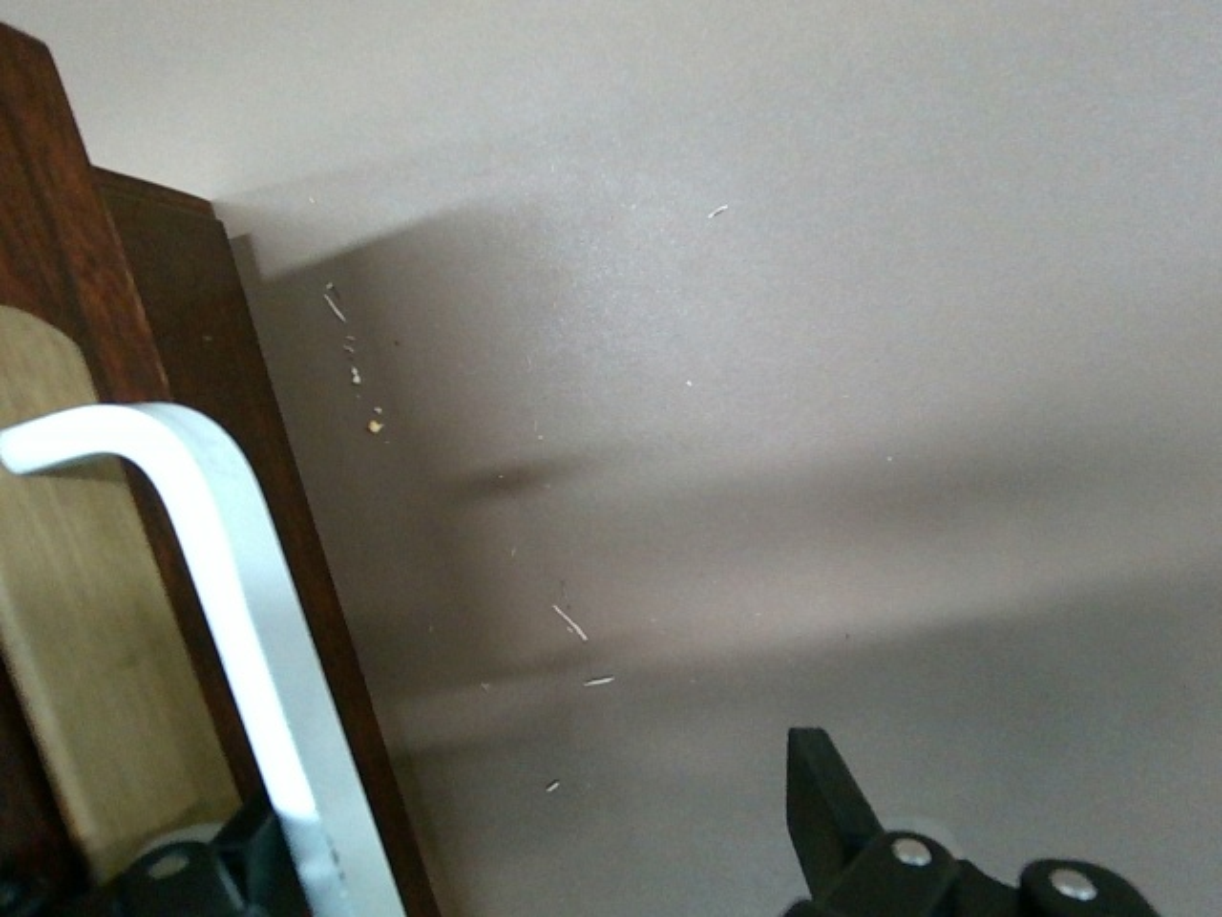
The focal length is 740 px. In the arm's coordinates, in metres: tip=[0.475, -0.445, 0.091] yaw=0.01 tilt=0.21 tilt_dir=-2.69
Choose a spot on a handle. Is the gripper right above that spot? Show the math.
Handle: at (212, 575)
Going straight down, the gripper lands at: (640, 594)
Error right in the picture ≈ -0.042 m
Error up in the picture ≈ 0.054 m
Picture right, in the arm's axes = (cos(yaw), sin(yaw)) = (cos(0.01), sin(0.01)) = (1.000, 0.010)
Picture up, in the arm's axes = (-sin(yaw), cos(yaw)) = (-0.010, 1.000)
Move = error right × picture right + error up × picture up = -0.042 × (1.000, 0.010) + 0.054 × (-0.010, 1.000) = (-0.043, 0.054) m
Goal = tip + move = (0.475, -0.445) + (-0.043, 0.054) = (0.432, -0.391) m
Distance to move = √((-0.043)² + 0.054²) = 0.069 m
Lined up (within 0.02 m)? 0.069 ≥ 0.02, so no
